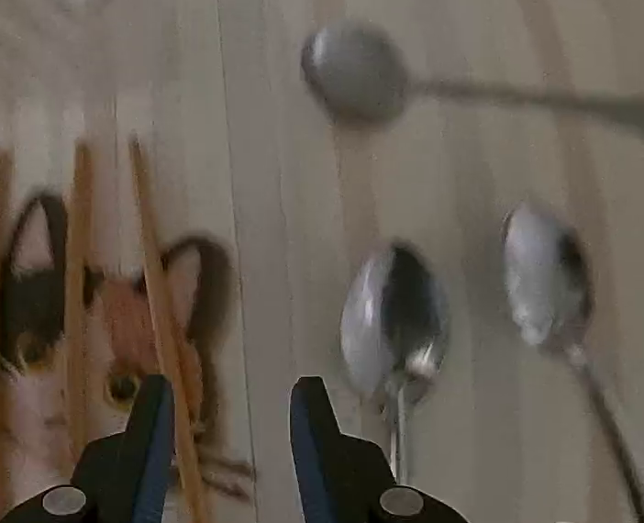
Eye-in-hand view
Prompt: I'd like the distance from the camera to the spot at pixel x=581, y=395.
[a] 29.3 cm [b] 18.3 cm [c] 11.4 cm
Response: b

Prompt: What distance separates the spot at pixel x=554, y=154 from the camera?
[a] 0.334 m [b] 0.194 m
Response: b

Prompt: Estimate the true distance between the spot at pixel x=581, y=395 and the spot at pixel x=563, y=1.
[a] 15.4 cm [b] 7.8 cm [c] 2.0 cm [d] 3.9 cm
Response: a

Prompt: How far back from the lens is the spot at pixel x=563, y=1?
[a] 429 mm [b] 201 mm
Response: b

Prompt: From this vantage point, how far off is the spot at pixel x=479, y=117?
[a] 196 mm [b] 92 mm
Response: a

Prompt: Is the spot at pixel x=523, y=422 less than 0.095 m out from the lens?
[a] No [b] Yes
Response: a

